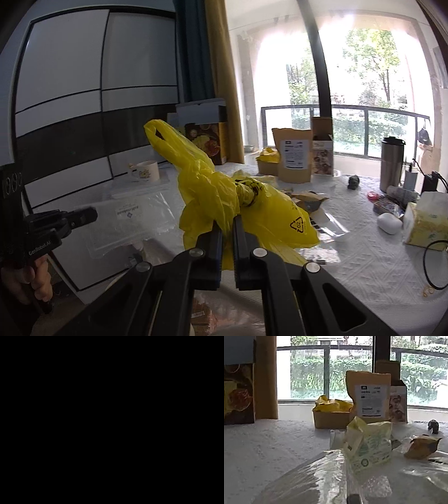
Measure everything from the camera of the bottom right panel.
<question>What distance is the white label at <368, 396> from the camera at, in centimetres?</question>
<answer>About 65.5 cm</answer>
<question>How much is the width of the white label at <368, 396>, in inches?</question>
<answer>About 3.4 in</answer>
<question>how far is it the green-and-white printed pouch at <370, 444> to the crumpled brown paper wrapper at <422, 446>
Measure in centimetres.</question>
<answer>About 12.6 cm</answer>
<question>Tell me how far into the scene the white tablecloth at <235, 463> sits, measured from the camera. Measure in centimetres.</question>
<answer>About 45.5 cm</answer>
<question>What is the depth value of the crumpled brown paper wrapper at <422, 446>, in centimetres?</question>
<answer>About 47.2 cm</answer>
